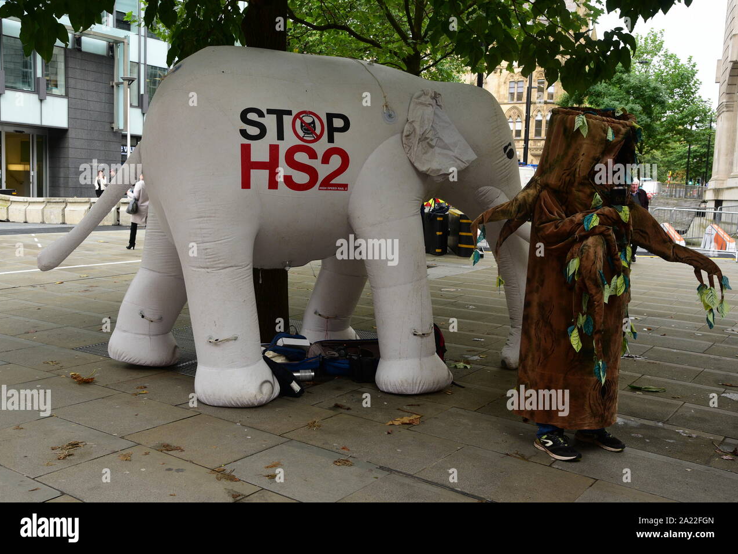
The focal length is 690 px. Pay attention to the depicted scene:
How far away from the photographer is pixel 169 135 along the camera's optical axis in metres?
4.86

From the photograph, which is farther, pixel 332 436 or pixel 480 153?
pixel 480 153

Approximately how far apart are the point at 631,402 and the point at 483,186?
2194mm

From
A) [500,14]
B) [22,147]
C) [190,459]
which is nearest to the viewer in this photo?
[190,459]

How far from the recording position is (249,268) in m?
4.94

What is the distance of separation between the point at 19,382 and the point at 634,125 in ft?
15.8

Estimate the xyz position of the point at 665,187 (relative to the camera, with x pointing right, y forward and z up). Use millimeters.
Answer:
(18743, 43548, 5668)

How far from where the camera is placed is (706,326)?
875cm

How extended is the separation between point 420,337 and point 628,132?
208 centimetres

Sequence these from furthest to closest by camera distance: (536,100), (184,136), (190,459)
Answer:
1. (536,100)
2. (184,136)
3. (190,459)

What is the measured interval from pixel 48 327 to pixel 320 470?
15.5 feet

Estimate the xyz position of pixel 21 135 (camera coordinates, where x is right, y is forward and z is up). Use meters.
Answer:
(-13.97, 27.59, 5.67)

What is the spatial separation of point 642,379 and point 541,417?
7.78ft

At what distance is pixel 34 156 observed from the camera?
28.3m

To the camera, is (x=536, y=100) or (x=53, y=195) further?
(x=536, y=100)

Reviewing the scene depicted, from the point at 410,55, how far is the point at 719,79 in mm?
26380

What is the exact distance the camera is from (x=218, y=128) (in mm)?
4775

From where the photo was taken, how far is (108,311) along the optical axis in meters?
8.44

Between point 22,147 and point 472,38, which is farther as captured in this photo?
point 22,147

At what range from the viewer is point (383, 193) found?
17.2 ft

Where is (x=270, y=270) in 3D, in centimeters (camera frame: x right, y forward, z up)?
(-98, 684, 7)

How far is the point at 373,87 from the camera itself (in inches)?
211
